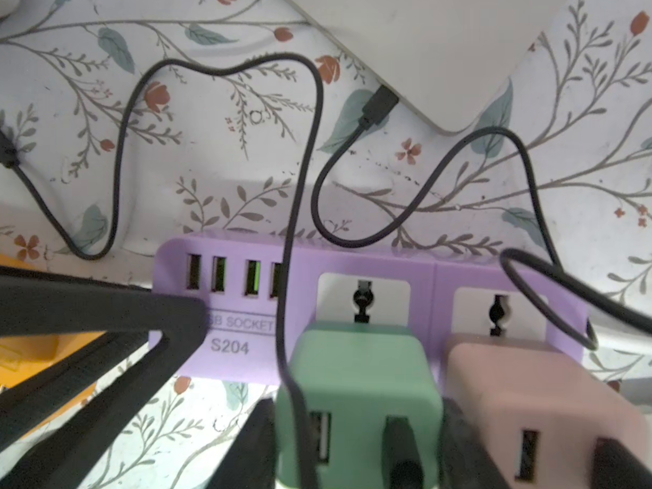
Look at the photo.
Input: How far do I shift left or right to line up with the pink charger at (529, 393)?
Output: 1.8 inches right
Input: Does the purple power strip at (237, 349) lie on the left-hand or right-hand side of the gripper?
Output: left
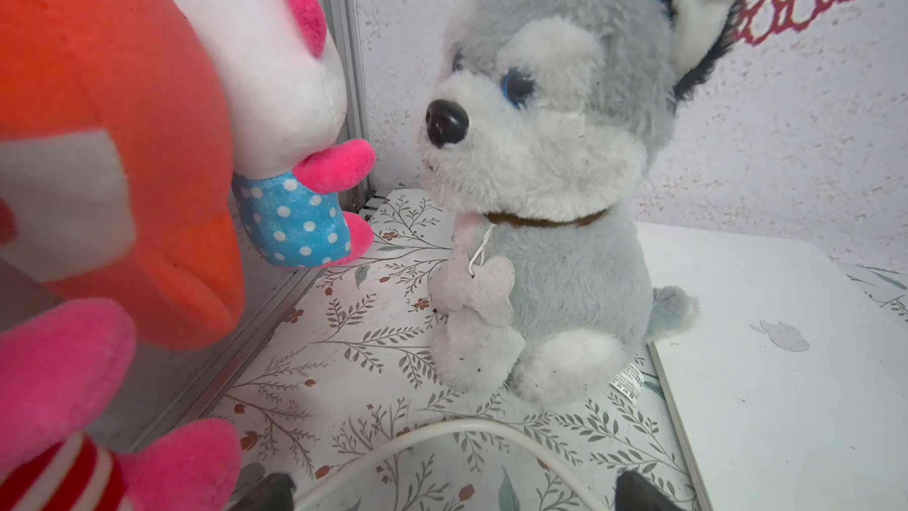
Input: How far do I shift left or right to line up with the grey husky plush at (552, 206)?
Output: 1.5 inches right
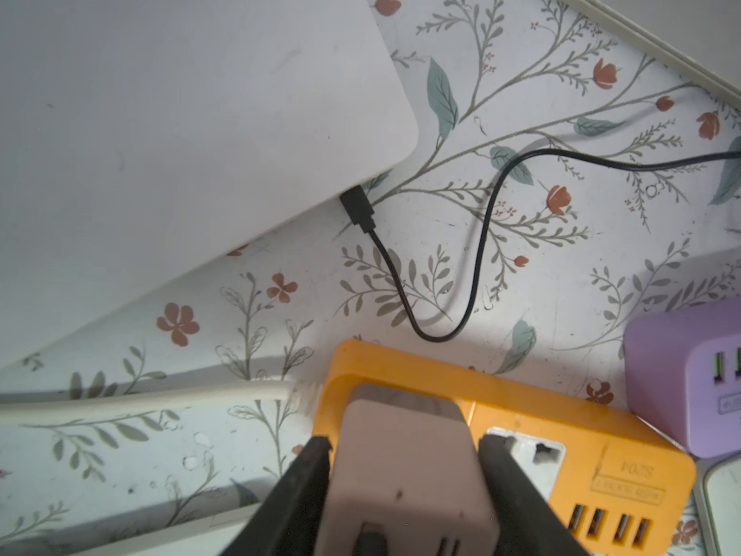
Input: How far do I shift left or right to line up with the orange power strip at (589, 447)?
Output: 2.7 inches right
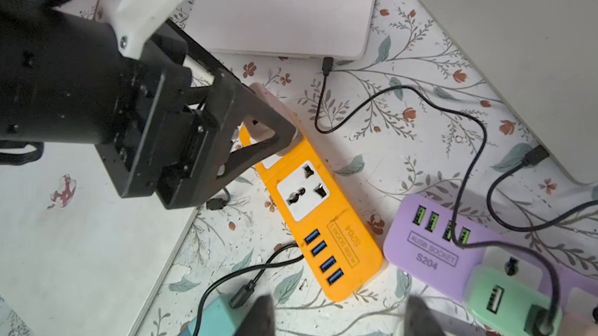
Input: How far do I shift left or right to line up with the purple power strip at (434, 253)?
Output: 2.5 inches right
